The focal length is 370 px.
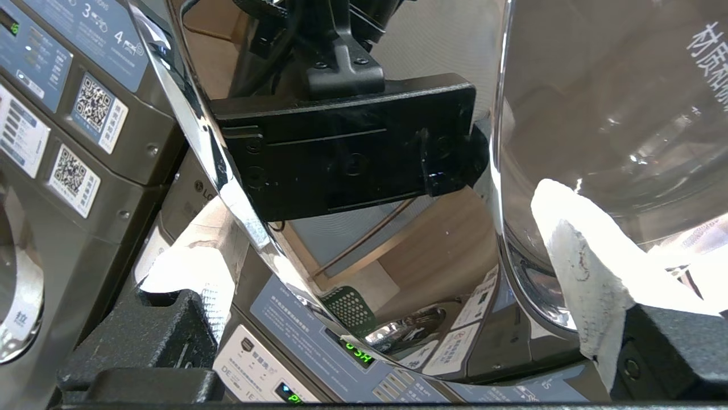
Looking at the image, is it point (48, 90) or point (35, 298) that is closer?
point (48, 90)

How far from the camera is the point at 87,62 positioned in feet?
1.758

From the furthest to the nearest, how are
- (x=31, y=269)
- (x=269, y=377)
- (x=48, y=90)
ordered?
(x=31, y=269), (x=48, y=90), (x=269, y=377)

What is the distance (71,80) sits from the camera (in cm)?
55.3

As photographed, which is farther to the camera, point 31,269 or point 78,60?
point 31,269

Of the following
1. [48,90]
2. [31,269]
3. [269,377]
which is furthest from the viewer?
[31,269]

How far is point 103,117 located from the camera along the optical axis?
0.550m

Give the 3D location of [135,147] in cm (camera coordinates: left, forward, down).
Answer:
(34.7, 55.3, -8.7)

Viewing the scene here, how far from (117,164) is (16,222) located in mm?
301

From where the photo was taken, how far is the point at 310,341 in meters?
0.466

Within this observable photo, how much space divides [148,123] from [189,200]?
13.9cm

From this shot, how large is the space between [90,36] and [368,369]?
596 millimetres

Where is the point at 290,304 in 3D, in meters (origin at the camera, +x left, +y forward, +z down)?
(0.095, 0.466, 0.126)

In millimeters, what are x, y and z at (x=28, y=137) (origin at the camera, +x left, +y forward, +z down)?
(556, 604, -111)

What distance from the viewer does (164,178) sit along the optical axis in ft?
1.938

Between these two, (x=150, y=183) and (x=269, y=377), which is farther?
(x=150, y=183)

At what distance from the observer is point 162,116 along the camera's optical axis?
0.535 meters

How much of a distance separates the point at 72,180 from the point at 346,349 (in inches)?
20.73

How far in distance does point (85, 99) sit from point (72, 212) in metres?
0.195

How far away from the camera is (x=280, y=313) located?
0.476 m

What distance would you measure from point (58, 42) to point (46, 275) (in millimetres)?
415

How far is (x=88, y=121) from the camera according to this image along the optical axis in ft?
1.843

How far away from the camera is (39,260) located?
676 mm
